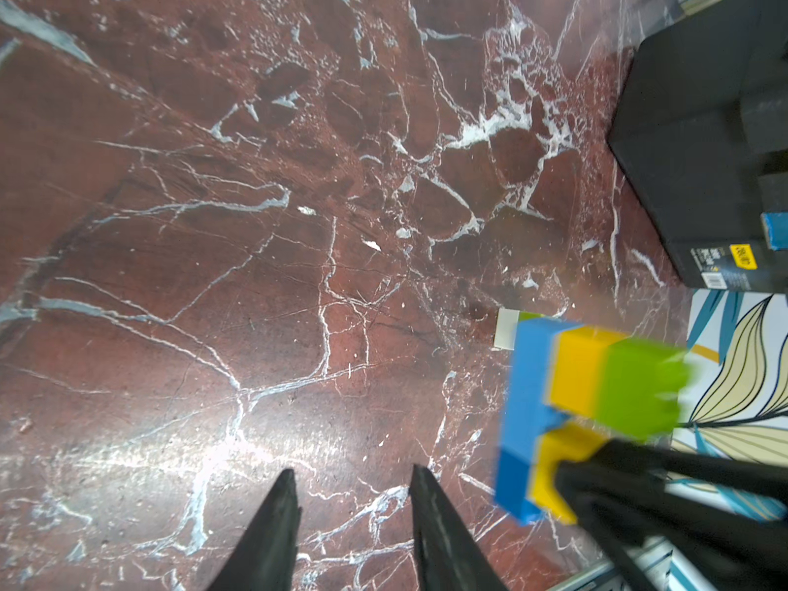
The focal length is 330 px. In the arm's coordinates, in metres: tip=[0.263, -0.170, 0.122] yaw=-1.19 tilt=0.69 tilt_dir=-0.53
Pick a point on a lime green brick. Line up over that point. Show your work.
Lime green brick: pixel (645, 376)
Spot straight below the gripper: (249, 379)
Offset right in the picture ≈ 0.123 m
Offset up in the picture ≈ 0.016 m
Picture right, in the arm's axes = (cos(yaw), sin(yaw)) = (cos(-1.19), sin(-1.19)) = (0.372, -0.928)
Picture up, in the arm's axes = (-sin(yaw), cos(yaw)) = (0.928, 0.372)
Move = offset right × picture right + offset up × picture up = 0.123 × (0.372, -0.928) + 0.016 × (0.928, 0.372) = (0.061, -0.108) m
Goal = tip + move = (0.263, -0.170) + (0.061, -0.108) = (0.324, -0.278) m
Distance to move = √(0.061² + (-0.108)²) = 0.124 m
Already lined up (within 0.02 m)? 0.124 ≥ 0.02, so no
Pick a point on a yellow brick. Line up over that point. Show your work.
Yellow brick: pixel (583, 343)
Spot straight below the gripper: (249, 379)
Offset right in the picture ≈ 0.118 m
Offset up in the picture ≈ 0.025 m
Picture right, in the arm's axes = (cos(yaw), sin(yaw)) = (cos(-1.19), sin(-1.19)) = (0.372, -0.928)
Picture up, in the arm's axes = (-sin(yaw), cos(yaw)) = (0.928, 0.372)
Move = offset right × picture right + offset up × picture up = 0.118 × (0.372, -0.928) + 0.025 × (0.928, 0.372) = (0.067, -0.100) m
Goal = tip + move = (0.263, -0.170) + (0.067, -0.100) = (0.330, -0.270) m
Distance to move = √(0.067² + (-0.100)²) = 0.120 m
Already lined up (within 0.02 m)? 0.120 ≥ 0.02, so no
